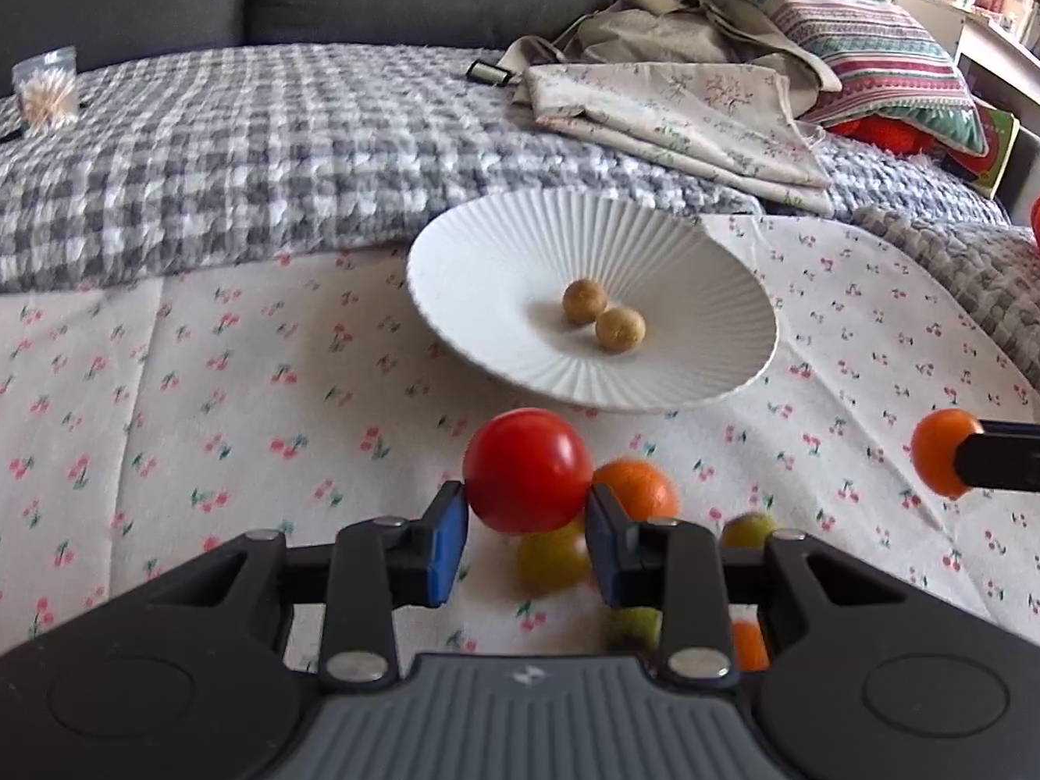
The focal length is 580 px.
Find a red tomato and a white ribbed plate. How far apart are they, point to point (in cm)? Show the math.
Red tomato: pixel (528, 466), depth ≈ 13.7 cm
White ribbed plate: pixel (493, 265), depth ≈ 36.0 cm
Offset in the image plane ≈ 8.6 cm
Depth offset = 36.0 - 13.7 = 22.3 cm
Straight-line distance = sqrt(offset in the image plane^2 + depth offset^2) = sqrt(8.6^2 + 22.3^2) = 23.9 cm
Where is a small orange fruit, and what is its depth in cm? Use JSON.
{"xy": [641, 487], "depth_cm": 22.4}
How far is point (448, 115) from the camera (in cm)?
46.8
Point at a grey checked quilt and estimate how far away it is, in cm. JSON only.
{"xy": [224, 156], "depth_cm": 36.2}
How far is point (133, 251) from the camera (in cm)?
32.4
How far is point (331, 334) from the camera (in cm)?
31.8
